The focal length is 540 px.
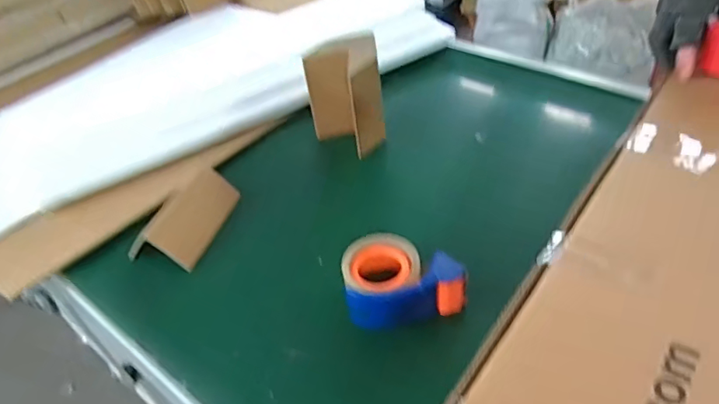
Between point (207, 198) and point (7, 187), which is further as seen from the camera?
point (7, 187)

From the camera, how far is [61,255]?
0.750 m

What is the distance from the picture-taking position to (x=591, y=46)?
1785 mm

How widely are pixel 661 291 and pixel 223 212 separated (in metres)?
0.560

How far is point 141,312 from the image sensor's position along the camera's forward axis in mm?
723

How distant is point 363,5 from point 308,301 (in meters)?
0.632

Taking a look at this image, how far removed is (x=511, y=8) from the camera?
1768 millimetres

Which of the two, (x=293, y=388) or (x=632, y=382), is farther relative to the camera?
(x=293, y=388)

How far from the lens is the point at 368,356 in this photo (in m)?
0.616

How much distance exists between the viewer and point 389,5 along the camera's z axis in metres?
1.026

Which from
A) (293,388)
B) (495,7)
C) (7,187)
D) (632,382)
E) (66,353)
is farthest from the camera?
(495,7)

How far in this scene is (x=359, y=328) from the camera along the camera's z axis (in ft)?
2.047

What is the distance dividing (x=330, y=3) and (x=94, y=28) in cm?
55.1

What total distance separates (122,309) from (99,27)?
752 millimetres

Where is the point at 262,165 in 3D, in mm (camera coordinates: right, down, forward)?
(-157, -60, 873)

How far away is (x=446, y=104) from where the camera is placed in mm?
990

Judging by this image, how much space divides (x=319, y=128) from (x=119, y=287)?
0.384 metres

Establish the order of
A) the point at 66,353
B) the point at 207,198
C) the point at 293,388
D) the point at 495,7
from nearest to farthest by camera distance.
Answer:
the point at 293,388 → the point at 207,198 → the point at 66,353 → the point at 495,7

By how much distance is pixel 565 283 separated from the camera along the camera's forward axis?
1.468 feet

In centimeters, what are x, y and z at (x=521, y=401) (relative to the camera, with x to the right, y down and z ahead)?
(11.6, 14.3, 38.2)

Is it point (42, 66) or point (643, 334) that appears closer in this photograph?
point (643, 334)

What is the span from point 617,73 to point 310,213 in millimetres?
1372

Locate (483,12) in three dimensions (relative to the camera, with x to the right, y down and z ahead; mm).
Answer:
(436, -667, 1895)
